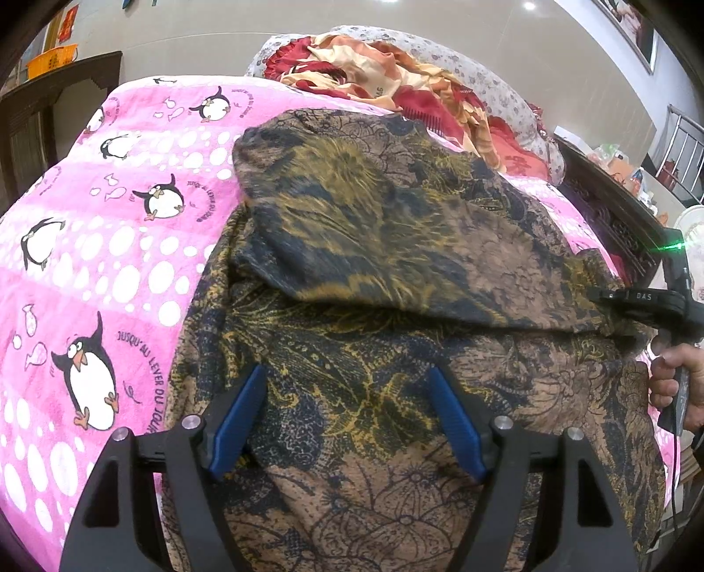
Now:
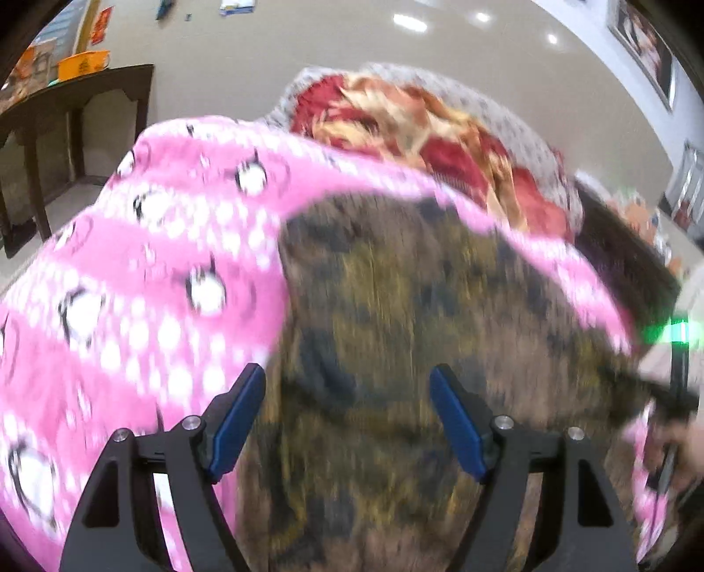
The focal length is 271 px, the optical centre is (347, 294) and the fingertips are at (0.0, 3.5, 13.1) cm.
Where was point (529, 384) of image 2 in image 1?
[520, 289]
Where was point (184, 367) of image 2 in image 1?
[133, 269]
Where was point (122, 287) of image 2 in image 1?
[83, 212]
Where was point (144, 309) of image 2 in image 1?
[101, 224]
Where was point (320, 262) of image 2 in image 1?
[271, 157]
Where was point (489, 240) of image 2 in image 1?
[464, 156]
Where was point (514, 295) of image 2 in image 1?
[493, 204]
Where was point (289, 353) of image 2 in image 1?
[238, 235]
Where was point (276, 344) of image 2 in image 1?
[225, 233]
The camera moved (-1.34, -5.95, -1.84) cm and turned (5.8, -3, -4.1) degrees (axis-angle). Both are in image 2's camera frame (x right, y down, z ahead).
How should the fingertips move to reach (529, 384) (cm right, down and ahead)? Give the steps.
In image 1: (520, 289)
Lens distortion: too large to triangulate
Depth ≈ 21.0 cm
Right of the camera ≈ 17.7 cm
Down from the camera ≈ 8.7 cm
From the fingertips = (right, down, depth) - fingertips = (17.7, 8.7, 21.0) - (0.0, 3.5, 13.1) = (17.7, 5.2, 7.9) cm
Between the fingers? no
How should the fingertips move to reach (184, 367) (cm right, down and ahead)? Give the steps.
In image 1: (133, 269)
Lens distortion: too large to triangulate
Depth ≈ 14.9 cm
Right of the camera ≈ -10.7 cm
Down from the camera ≈ 4.8 cm
From the fingertips = (right, down, depth) - fingertips = (-10.7, 4.8, 14.9) - (0.0, 3.5, 13.1) = (-10.7, 1.3, 1.8) cm
Between the fingers? no
